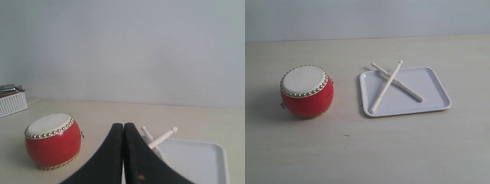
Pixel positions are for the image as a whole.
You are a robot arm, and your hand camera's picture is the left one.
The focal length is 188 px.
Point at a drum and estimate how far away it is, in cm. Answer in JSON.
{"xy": [52, 142], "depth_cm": 44.0}
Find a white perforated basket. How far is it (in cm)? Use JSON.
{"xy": [11, 103], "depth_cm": 89.5}
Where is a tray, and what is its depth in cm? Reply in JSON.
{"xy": [199, 161], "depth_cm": 42.2}
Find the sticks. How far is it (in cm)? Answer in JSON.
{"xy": [162, 136], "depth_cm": 48.2}
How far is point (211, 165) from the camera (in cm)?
40.5
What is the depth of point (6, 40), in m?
1.00
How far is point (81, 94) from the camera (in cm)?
90.3
